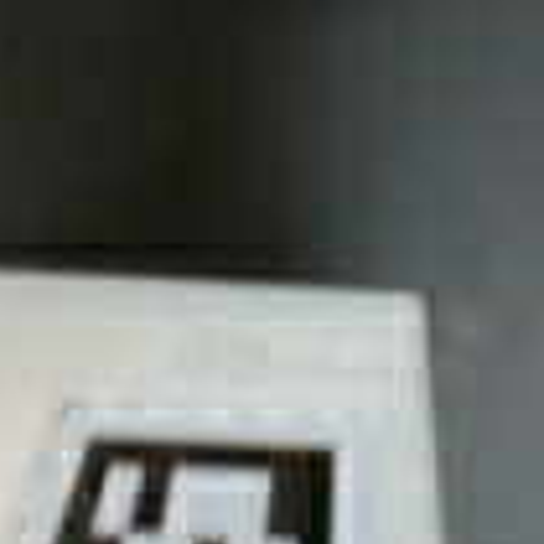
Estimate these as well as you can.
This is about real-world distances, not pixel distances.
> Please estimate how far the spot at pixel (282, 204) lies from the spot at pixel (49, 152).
3.8 centimeters
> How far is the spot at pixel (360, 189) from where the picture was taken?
13.0 centimeters
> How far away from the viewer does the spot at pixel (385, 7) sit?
12.2 centimeters
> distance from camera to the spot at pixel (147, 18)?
12.7 centimeters
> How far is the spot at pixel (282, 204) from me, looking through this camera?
13.2 centimeters
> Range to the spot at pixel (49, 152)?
13.4 centimeters
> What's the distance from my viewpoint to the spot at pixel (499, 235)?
12.9 centimeters
